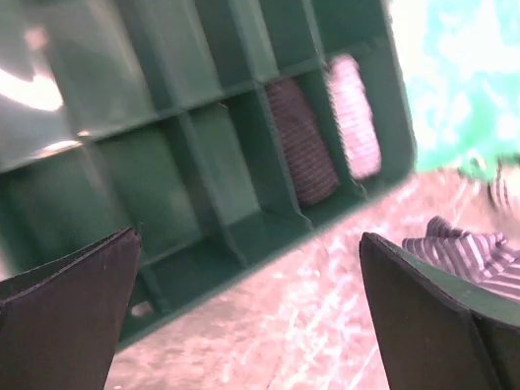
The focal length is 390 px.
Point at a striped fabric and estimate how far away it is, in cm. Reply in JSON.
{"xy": [312, 173], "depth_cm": 31.2}
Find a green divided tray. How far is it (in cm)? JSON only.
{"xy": [109, 104], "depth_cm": 28.5}
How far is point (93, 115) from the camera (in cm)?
28.1
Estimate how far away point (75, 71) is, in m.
0.272
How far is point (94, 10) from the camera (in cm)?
27.3
